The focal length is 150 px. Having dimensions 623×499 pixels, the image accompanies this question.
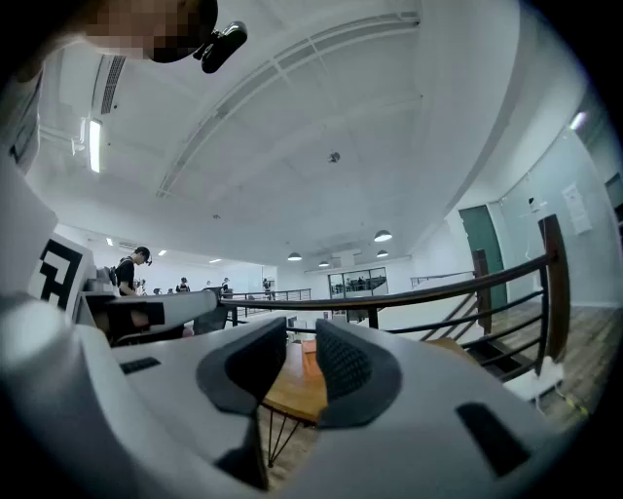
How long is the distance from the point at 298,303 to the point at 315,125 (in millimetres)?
2578

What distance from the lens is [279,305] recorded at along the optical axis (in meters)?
1.14

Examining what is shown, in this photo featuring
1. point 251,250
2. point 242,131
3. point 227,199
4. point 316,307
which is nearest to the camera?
point 316,307

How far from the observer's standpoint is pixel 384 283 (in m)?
6.29

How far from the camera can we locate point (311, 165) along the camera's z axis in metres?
2.79

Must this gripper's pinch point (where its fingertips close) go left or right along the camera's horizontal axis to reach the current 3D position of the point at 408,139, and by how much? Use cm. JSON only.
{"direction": "right", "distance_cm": 197.5}

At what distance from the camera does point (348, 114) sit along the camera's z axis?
5.771ft

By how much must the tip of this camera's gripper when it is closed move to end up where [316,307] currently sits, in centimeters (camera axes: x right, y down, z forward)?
(9.5, 35.5, 89.1)

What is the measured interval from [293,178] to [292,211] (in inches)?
52.11

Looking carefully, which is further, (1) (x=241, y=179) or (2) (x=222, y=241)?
(2) (x=222, y=241)

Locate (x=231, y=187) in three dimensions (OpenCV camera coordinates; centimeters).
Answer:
(-174.7, -148.6, 316.9)

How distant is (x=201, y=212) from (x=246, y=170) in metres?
2.11

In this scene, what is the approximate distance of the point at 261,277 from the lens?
20.034ft

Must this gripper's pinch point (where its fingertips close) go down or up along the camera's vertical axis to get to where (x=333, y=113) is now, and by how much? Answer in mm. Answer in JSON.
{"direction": "up", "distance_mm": 2130}

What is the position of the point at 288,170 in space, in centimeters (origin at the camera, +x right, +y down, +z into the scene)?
(-33.0, -167.6, 287.4)

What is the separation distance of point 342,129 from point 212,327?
3.14 metres

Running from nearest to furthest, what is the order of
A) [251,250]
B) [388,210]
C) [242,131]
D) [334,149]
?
[242,131], [334,149], [388,210], [251,250]

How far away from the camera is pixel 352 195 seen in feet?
12.25

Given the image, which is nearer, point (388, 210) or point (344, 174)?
point (344, 174)

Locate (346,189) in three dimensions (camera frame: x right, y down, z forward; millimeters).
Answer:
(1061, -1530, 3520)

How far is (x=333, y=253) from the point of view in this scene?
6.87 metres

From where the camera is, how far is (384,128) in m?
1.92

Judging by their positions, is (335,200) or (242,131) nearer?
(242,131)

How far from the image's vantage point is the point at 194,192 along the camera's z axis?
119.77 inches

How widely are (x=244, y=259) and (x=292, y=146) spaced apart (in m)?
4.12

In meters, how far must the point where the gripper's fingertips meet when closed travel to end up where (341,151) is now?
3.12

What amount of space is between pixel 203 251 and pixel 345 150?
471.0cm
